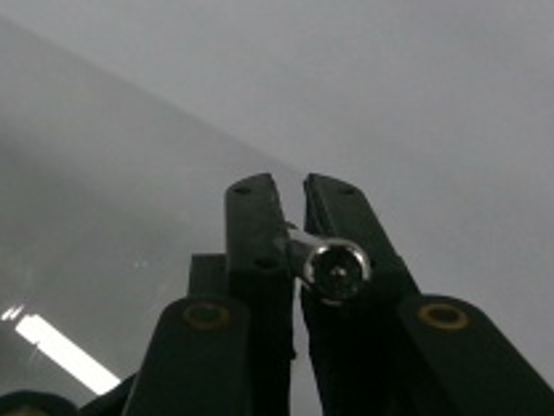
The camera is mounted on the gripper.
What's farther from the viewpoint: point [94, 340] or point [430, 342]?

Point [94, 340].

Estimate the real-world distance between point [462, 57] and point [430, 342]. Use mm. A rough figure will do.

151 mm.

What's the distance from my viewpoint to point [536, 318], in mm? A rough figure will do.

185 mm.

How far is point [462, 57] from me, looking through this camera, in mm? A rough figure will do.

197 mm.

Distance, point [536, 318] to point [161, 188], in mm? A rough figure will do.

123 mm.

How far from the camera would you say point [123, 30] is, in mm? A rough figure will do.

184 mm.

